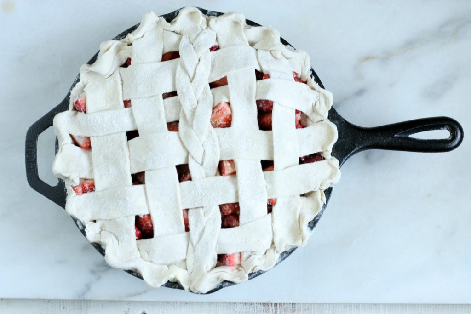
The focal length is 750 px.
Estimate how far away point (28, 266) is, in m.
0.854
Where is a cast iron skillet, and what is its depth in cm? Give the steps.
Pixel: (341, 146)
Edge pixels: (28, 159), (460, 136)
Apparent span = √((460 - 28)² + (159 - 136)²) = 433 px
Physical span ≈ 45.3 cm
Depth = focal length · physical span / apparent span = 750 · 45.3 / 433 = 78.5 cm
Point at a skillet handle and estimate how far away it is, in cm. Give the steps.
Pixel: (397, 137)
Edge pixels: (337, 140), (462, 133)
Apparent span = √((462 - 337)² + (140 - 133)²) = 125 px
Physical span ≈ 13.1 cm
Depth = focal length · physical span / apparent span = 750 · 13.1 / 125 = 78.6 cm
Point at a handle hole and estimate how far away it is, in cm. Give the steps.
Pixel: (46, 156)
Edge pixels: (46, 128), (47, 183)
Apparent span = √((47 - 46)² + (183 - 128)²) = 55 px
Physical span ≈ 6.3 cm
Depth = focal length · physical span / apparent span = 750 · 6.3 / 55 = 85.9 cm
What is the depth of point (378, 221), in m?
0.864
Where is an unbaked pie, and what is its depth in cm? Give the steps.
Pixel: (196, 149)
Edge pixels: (69, 212), (318, 87)
Apparent span = √((318 - 69)² + (212 - 87)²) = 279 px
Physical span ≈ 27.5 cm
Depth = focal length · physical span / apparent span = 750 · 27.5 / 279 = 73.9 cm
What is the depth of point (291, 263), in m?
0.858
